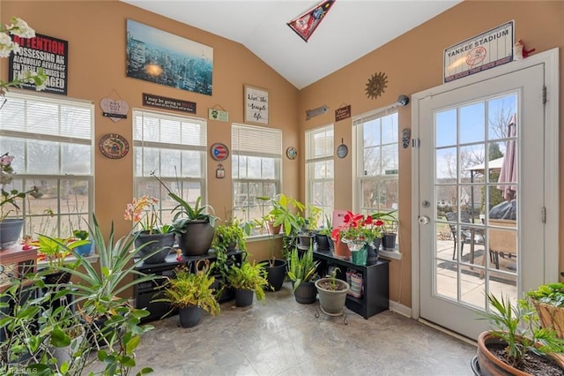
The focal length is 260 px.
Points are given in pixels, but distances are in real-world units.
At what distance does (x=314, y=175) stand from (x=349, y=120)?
96 cm

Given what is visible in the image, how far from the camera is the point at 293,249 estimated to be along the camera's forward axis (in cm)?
328

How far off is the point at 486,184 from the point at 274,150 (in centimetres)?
242

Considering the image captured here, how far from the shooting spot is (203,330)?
2238 millimetres

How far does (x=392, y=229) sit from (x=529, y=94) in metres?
1.52

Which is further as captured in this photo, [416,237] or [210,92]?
[210,92]

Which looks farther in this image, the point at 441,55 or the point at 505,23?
the point at 441,55

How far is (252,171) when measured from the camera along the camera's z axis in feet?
11.4

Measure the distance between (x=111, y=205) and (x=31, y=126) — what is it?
913 millimetres

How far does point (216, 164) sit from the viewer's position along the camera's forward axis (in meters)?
3.13

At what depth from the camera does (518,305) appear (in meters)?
1.64

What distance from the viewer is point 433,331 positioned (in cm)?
219

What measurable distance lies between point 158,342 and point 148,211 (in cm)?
130

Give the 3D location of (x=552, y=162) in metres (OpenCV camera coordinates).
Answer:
(1.77, -0.16, 1.68)

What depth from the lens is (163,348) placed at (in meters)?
1.99

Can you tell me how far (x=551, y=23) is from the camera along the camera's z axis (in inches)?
66.1

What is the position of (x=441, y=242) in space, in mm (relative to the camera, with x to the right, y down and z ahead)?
(1423, 482, 2283)

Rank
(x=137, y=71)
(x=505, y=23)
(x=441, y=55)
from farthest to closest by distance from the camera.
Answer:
(x=137, y=71), (x=441, y=55), (x=505, y=23)

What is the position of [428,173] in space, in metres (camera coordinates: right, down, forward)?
(1.33, -0.13, 2.33)

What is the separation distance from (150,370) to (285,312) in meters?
1.92

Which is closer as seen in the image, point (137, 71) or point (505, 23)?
point (505, 23)

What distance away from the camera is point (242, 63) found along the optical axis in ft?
10.9

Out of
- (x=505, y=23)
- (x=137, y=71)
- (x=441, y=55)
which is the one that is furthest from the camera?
(x=137, y=71)
